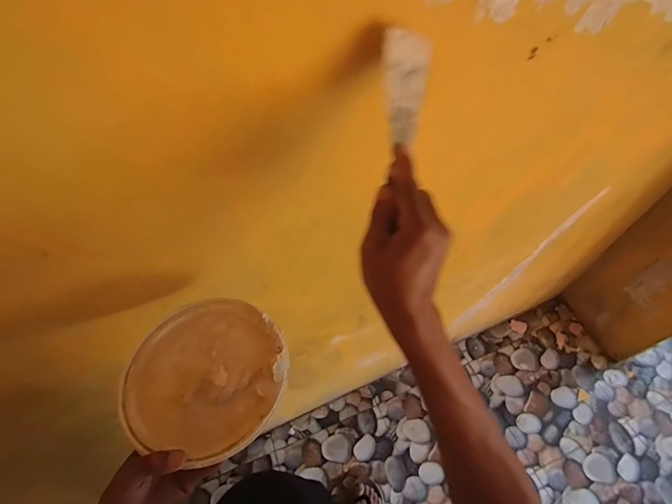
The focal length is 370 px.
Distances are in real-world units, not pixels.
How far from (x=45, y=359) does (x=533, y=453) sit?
149.5 centimetres

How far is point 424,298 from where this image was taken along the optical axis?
1.005 ft

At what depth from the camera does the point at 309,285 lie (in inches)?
24.48

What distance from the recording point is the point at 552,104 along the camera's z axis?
0.50 m

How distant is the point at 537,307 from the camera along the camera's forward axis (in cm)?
161.4

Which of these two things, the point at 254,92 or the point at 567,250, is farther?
the point at 567,250

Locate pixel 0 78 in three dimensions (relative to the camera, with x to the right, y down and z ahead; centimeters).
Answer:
(-22.3, -11.5, 24.7)

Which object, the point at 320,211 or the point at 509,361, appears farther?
the point at 509,361

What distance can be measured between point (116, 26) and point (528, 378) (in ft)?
5.38

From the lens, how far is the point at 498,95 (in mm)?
442

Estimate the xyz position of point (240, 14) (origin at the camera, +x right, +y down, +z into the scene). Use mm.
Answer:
(-66, -164, 257)

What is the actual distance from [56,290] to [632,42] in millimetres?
726

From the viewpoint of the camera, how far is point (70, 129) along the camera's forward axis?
28.9 centimetres

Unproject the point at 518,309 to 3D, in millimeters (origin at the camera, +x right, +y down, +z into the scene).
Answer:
(750, 236, 1536)

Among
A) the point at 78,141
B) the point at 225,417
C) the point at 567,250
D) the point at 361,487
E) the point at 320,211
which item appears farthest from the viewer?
the point at 361,487

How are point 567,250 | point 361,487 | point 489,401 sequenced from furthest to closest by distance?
point 489,401 → point 361,487 → point 567,250

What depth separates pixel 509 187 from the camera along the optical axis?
648mm

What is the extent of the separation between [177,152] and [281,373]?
0.24 meters

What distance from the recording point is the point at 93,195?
0.33m

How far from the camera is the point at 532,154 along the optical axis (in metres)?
0.59

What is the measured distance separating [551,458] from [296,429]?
919 millimetres

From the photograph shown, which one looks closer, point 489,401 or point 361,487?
point 361,487

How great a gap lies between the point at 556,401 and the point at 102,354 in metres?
1.53
